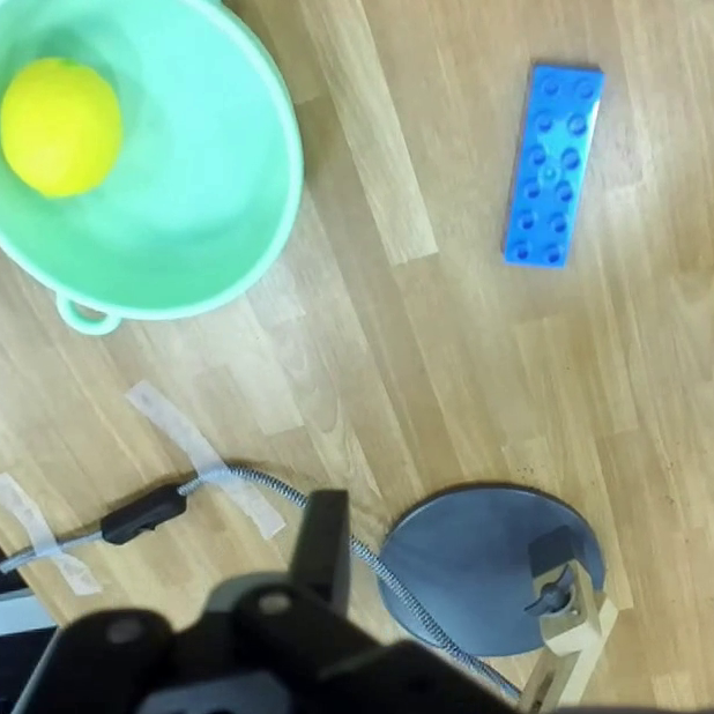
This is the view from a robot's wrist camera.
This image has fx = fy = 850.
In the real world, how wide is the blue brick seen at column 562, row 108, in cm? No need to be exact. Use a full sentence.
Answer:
The width of the blue brick seen at column 562, row 108 is 3 centimetres.
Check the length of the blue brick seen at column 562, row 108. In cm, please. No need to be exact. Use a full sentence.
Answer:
The maximum extent of the blue brick seen at column 562, row 108 is roughly 9 centimetres.
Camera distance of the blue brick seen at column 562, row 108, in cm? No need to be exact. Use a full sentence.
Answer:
Judging by eye, the blue brick seen at column 562, row 108 is 39 centimetres from the camera.
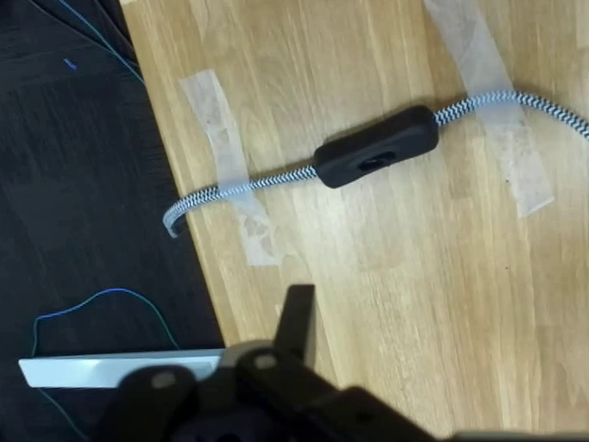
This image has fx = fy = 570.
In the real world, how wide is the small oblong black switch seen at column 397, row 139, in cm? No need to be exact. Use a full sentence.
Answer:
The width of the small oblong black switch seen at column 397, row 139 is 2 centimetres.
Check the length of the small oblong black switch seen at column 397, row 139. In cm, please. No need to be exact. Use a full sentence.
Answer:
The maximum extent of the small oblong black switch seen at column 397, row 139 is roughly 6 centimetres.
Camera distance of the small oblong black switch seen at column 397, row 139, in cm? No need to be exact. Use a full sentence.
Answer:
Judging by eye, the small oblong black switch seen at column 397, row 139 is 25 centimetres from the camera.
